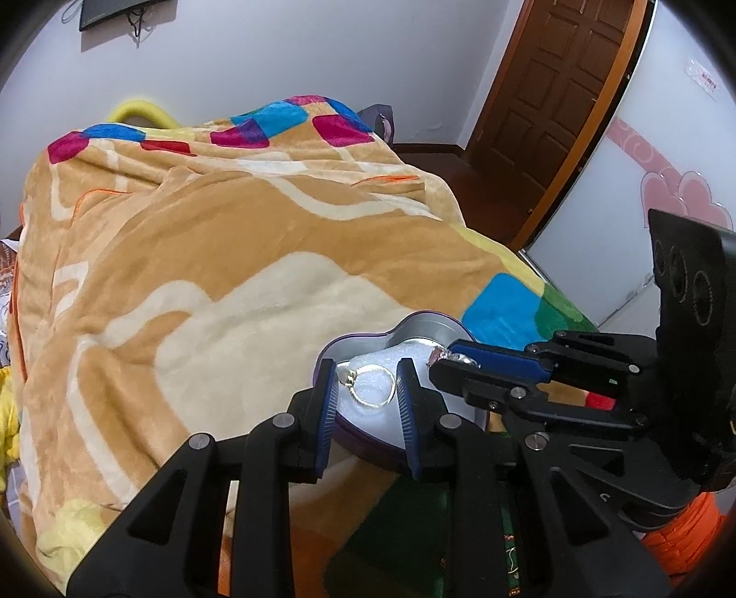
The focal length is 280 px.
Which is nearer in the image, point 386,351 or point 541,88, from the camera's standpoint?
point 386,351

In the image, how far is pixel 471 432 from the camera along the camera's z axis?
71mm

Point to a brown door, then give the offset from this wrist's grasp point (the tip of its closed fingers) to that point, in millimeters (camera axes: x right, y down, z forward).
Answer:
(552, 92), offset (1097, -1256, 954)

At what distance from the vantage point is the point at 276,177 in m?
0.262

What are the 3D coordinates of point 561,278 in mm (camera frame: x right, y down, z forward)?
(836, -81, 1019)

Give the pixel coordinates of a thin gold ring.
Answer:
[374, 385]

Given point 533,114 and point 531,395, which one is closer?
point 531,395

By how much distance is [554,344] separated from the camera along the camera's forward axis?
0.446 ft

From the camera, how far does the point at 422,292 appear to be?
8.83 inches

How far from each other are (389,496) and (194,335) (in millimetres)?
156

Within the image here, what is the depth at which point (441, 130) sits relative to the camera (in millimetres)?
1704

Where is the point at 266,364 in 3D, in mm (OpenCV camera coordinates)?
(-64, 42, 166)

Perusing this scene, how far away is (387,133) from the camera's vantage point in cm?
118.3

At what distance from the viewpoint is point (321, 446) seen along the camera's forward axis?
75 mm

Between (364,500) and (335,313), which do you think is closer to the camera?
(364,500)

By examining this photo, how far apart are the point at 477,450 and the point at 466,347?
0.277 feet

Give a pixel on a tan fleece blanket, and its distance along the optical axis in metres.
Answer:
(220, 257), 0.187 metres

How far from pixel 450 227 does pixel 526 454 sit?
0.273m

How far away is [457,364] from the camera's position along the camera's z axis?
0.430 ft

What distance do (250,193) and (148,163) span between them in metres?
0.271

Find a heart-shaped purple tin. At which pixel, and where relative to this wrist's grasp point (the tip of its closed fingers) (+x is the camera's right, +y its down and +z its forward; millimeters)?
(416, 324), offset (30, -18, 47)
